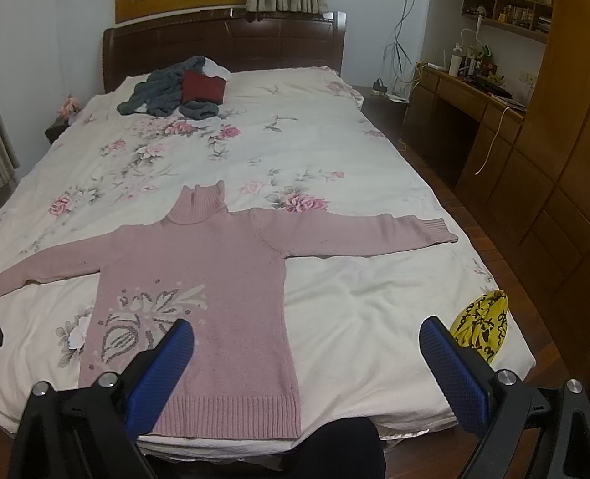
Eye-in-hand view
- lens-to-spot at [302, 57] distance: 1.70 m
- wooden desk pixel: [466, 89]
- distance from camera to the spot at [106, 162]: 0.91 m
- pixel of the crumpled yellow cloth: [481, 323]
